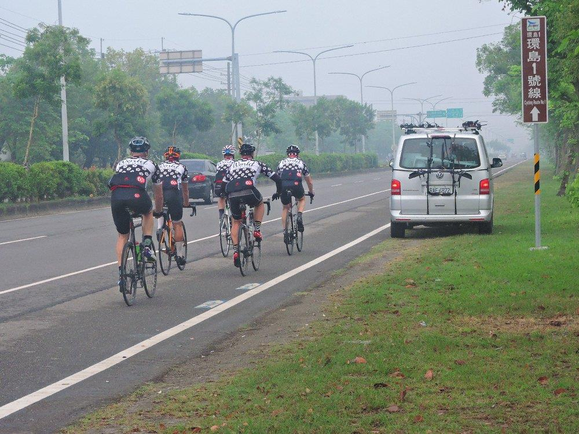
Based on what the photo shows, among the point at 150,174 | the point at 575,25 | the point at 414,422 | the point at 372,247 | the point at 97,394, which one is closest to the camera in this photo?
the point at 414,422

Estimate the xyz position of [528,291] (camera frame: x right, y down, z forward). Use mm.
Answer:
(2487, 781, 8898)

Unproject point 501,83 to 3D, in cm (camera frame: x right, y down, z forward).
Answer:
(1505, -949, 6078)

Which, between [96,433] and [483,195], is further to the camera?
[483,195]

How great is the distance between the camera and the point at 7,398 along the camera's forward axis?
5777 millimetres

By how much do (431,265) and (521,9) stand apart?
34.7 ft

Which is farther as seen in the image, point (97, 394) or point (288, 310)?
point (288, 310)

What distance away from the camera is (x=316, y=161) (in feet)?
213

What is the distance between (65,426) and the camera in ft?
16.9

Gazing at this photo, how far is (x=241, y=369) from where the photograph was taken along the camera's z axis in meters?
6.41

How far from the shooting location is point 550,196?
26.5 m

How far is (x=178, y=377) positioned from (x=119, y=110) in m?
41.1

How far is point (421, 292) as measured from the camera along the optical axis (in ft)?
30.8

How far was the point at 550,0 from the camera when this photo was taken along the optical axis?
16.2 m

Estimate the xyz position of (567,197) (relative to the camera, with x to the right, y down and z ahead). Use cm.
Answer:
(440, -31, 1353)

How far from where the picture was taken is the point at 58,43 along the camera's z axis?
34125 millimetres

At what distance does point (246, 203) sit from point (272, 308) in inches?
119

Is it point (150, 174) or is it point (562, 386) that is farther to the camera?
point (150, 174)

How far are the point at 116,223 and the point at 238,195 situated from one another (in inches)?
102

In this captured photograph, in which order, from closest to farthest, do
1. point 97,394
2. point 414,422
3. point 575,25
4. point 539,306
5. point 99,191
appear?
point 414,422
point 97,394
point 539,306
point 575,25
point 99,191

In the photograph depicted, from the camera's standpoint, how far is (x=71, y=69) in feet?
111

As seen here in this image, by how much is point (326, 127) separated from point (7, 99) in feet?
102

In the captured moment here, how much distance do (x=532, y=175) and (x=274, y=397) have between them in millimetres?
48288
